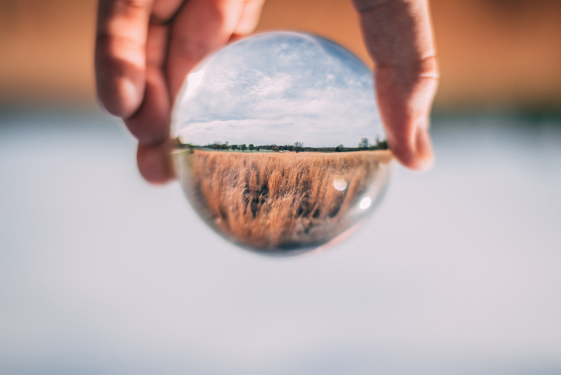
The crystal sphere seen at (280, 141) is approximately 7 centimeters in width.
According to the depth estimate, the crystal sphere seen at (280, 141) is 14 centimeters from the camera.
